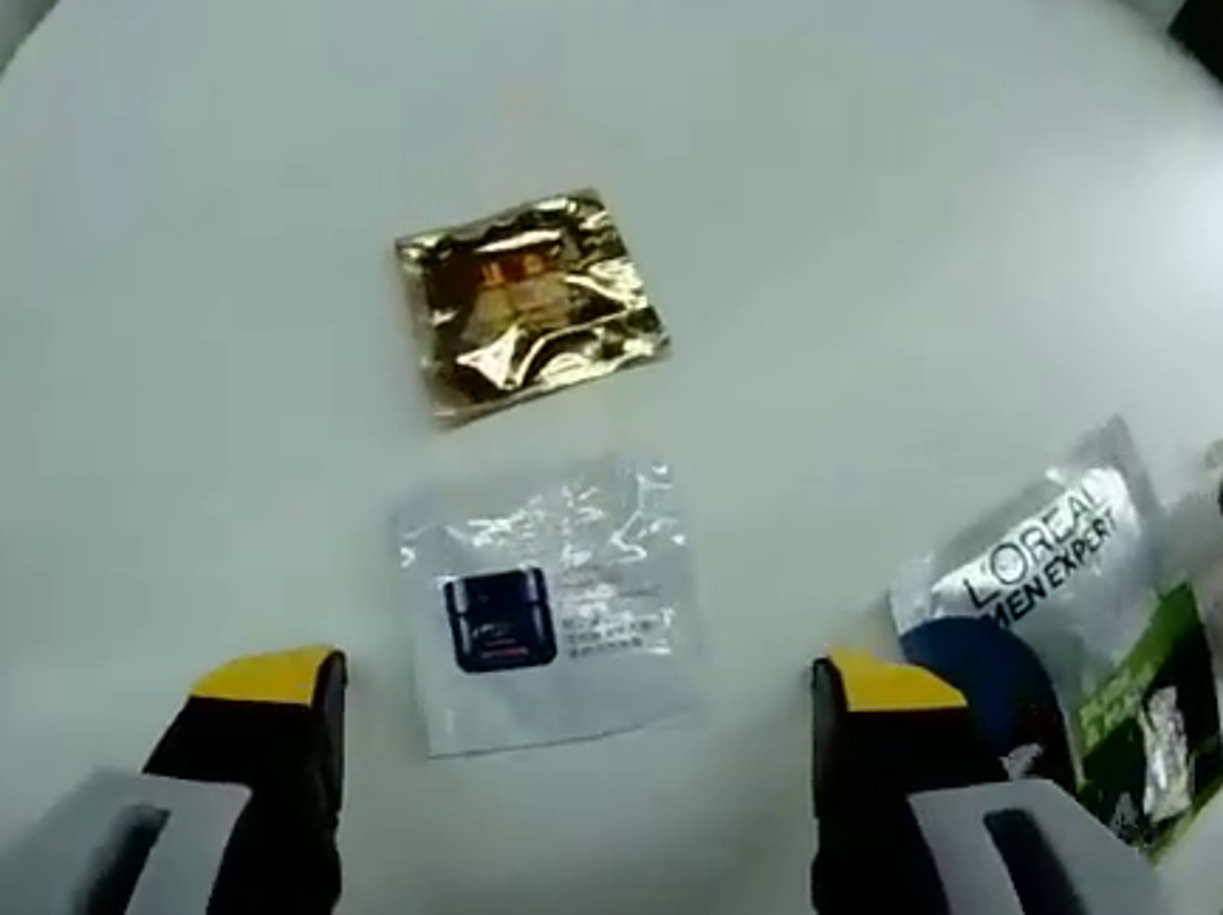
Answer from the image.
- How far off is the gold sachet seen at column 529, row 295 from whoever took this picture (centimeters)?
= 16.0
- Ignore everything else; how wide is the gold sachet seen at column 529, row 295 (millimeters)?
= 60
